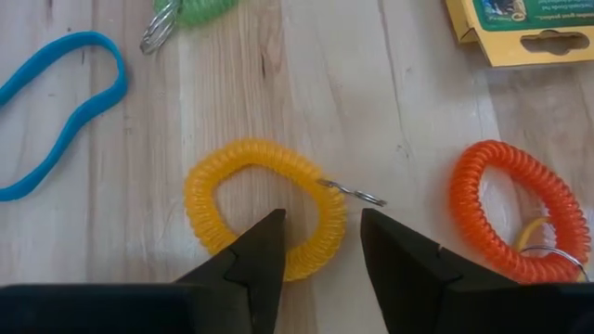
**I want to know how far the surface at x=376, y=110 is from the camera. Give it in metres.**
Approximately 0.123 m.

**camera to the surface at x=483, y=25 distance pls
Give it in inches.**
Approximately 4.8 in.

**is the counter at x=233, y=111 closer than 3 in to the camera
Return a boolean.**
False

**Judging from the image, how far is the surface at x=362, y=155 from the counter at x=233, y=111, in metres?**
Approximately 0.053 m.

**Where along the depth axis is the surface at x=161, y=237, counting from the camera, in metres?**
Approximately 0.105 m.

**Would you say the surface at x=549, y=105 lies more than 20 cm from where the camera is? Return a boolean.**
False

